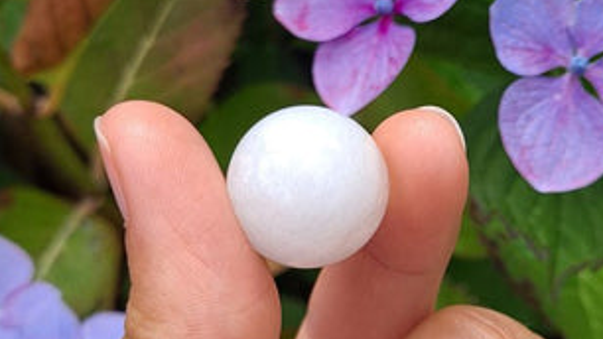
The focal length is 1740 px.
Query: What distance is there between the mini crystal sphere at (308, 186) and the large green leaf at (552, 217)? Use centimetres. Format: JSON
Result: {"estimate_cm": 8.8}
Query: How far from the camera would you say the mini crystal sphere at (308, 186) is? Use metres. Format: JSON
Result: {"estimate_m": 0.238}
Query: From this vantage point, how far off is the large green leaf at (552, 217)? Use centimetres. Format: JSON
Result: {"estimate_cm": 31.5}
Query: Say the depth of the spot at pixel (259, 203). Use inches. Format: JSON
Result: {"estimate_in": 9.5}
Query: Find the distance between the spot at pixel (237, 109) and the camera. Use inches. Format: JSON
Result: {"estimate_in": 15.5}
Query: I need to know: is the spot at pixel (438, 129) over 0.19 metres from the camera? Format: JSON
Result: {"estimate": true}
